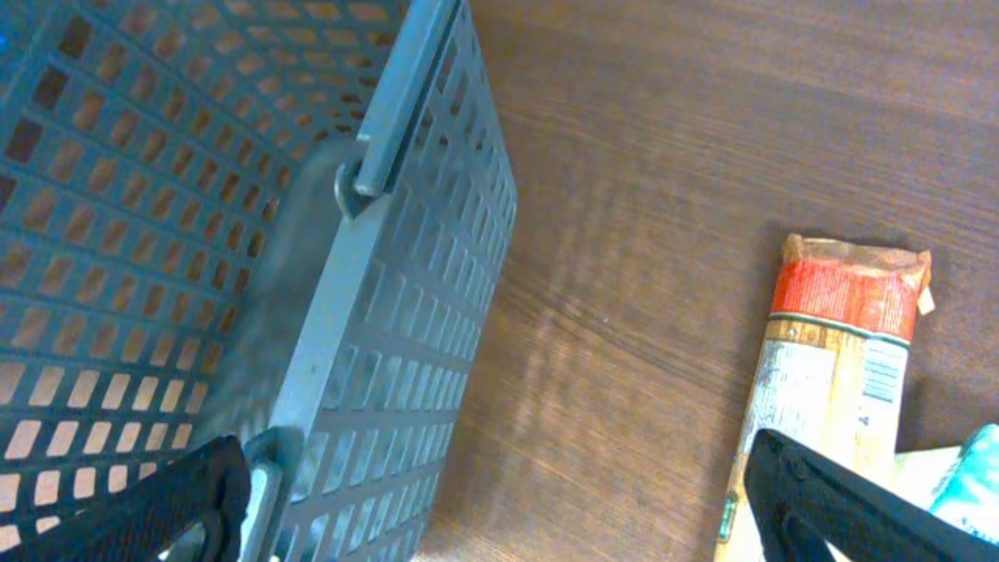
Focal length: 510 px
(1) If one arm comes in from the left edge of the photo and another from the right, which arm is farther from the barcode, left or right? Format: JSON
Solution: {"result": "left"}
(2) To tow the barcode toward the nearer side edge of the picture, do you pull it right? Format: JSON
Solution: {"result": "yes"}
